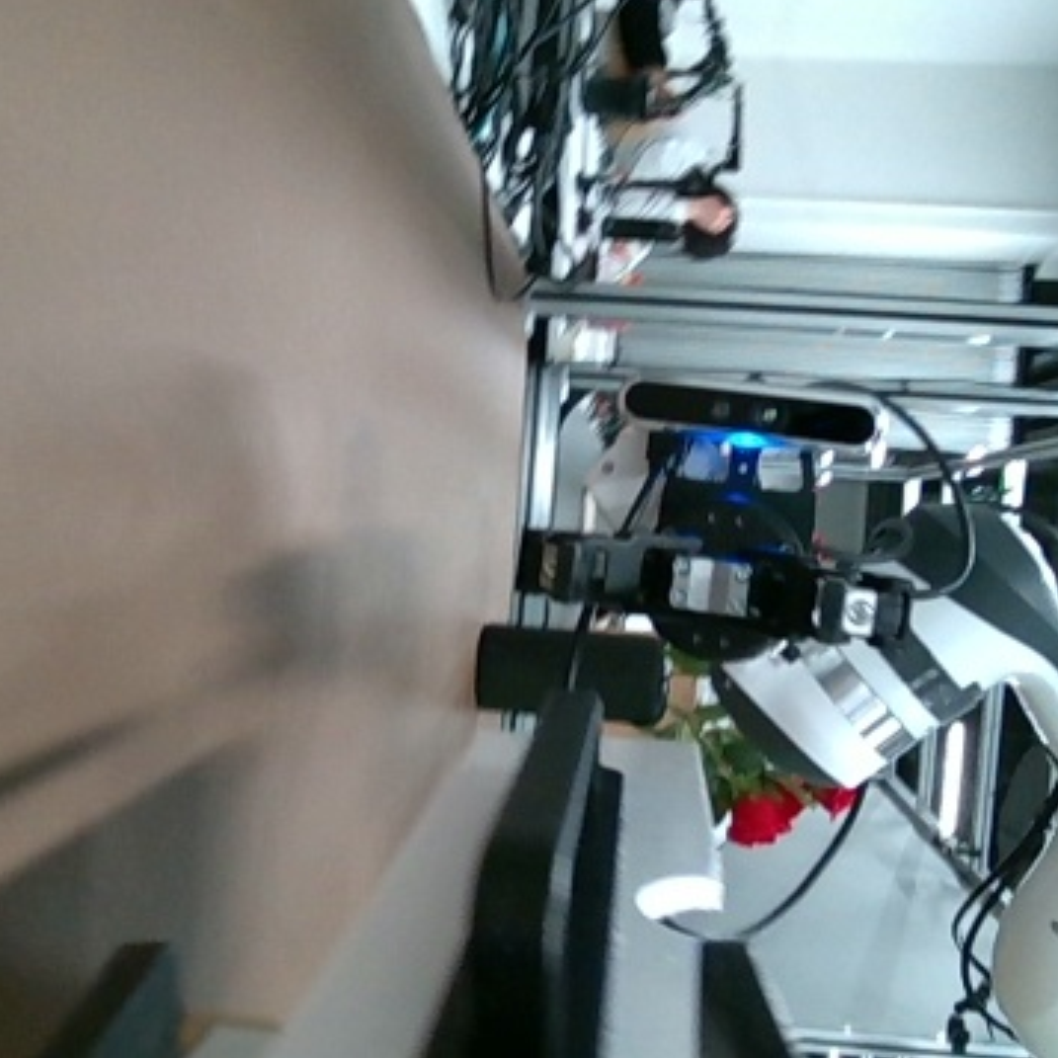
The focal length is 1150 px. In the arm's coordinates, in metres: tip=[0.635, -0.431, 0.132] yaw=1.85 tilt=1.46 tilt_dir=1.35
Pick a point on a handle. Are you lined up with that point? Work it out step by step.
Handle: at (540, 943)
Where the gripper would land if lowered vertically: (437, 986)
Gap right in the image ≈ -0.004 m
Gap up in the image ≈ 0.016 m
Image right, in the arm's axes = (cos(yaw), sin(yaw)) = (cos(1.85), sin(1.85)) = (-0.276, 0.961)
Image up, in the arm's axes = (-sin(yaw), cos(yaw)) = (-0.961, -0.276)
Move = gap right * image right + gap up * image up = -0.004 * (-0.276, 0.961) + 0.016 * (-0.961, -0.276) = (-0.014, -0.008) m
New position = tip + move = (0.635, -0.431) + (-0.014, -0.008) = (0.621, -0.439) m
Length of the move = sqrt((-0.014)^2 + (-0.008)^2) = 0.016 m
Lined up (within 0.02 m)? 0.016 < 0.02, so yes
